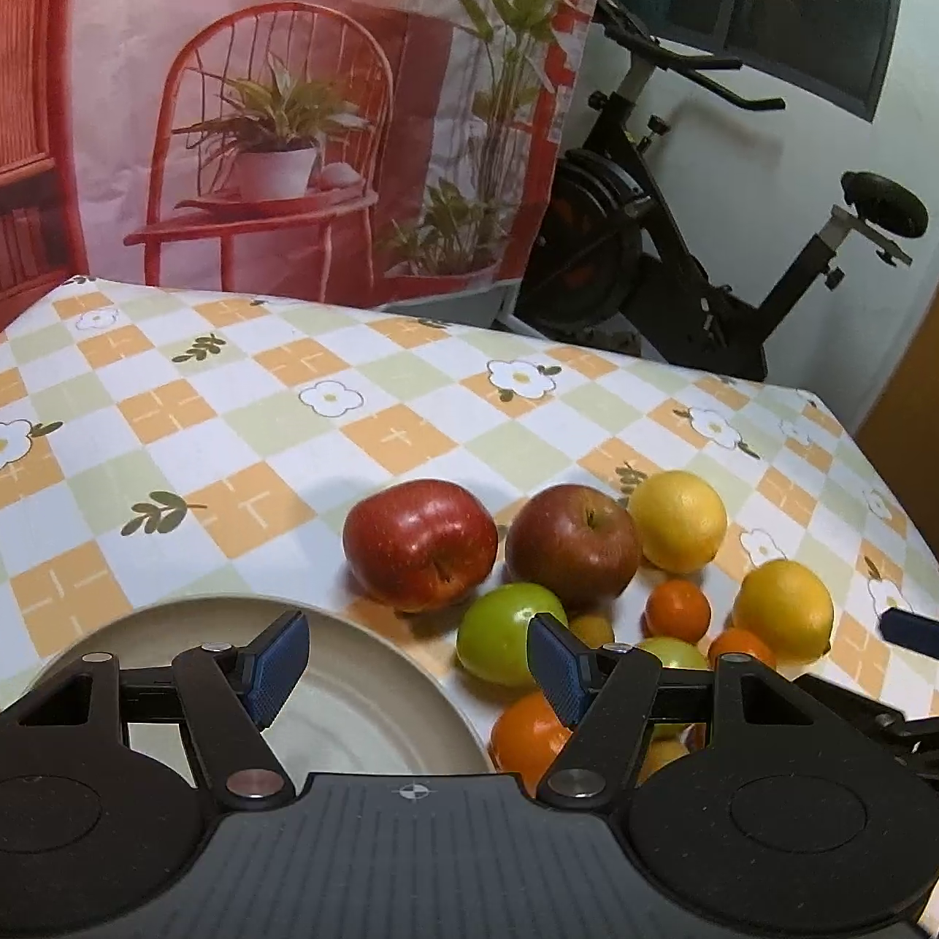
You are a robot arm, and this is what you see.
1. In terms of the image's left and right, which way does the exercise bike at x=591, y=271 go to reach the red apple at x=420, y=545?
Left
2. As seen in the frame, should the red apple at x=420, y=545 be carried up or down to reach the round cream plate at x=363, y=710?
Down
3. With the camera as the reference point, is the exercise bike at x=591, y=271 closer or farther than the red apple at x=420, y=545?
Farther
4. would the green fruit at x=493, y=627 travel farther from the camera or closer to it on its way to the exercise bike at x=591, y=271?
Farther
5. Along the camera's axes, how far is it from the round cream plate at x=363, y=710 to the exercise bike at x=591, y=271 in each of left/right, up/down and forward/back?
46.6 centimetres right, 65.2 centimetres up, 104.5 centimetres forward
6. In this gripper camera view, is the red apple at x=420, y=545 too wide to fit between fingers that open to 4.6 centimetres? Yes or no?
Yes
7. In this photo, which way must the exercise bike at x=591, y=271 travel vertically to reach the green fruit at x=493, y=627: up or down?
Down
